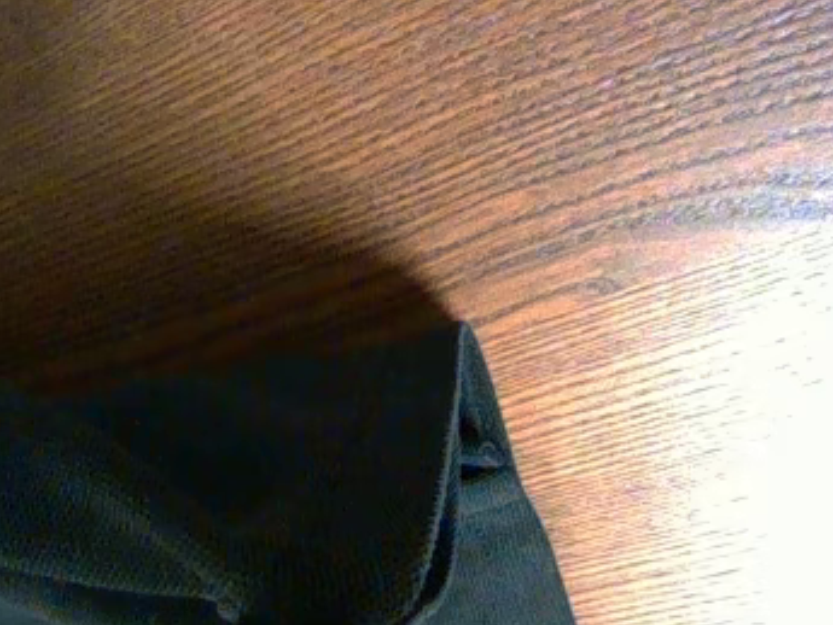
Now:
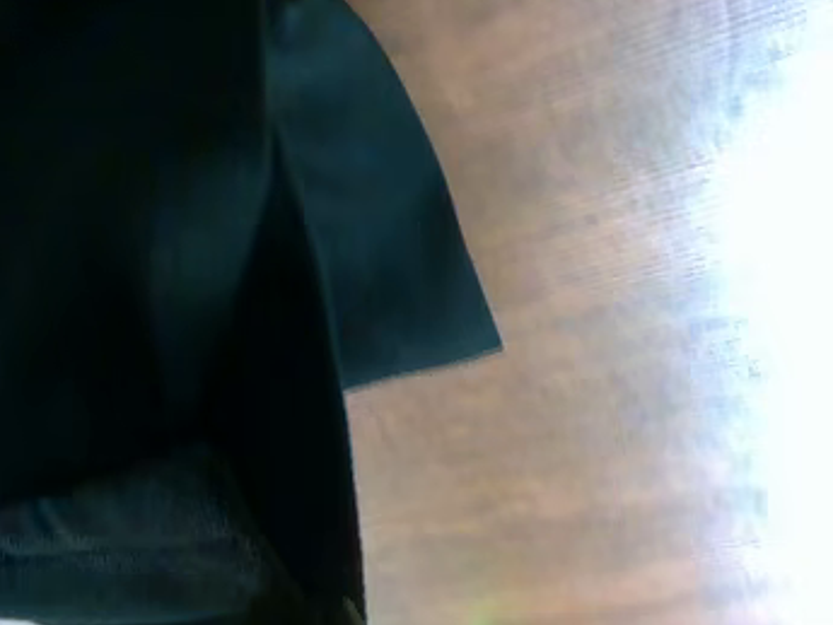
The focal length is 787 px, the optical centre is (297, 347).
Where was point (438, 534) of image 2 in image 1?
out of view
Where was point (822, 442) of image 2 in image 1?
out of view
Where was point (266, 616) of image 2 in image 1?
on the gripper
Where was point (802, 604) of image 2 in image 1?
out of view
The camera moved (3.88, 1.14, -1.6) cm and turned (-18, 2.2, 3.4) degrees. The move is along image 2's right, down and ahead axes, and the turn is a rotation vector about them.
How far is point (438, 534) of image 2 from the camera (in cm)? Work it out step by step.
Same point in image 1: out of view, so can't triangulate
Depth ≈ 28.8 cm
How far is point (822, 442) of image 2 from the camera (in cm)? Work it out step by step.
Same point in image 1: out of view, so can't triangulate
Depth ≈ 23.8 cm
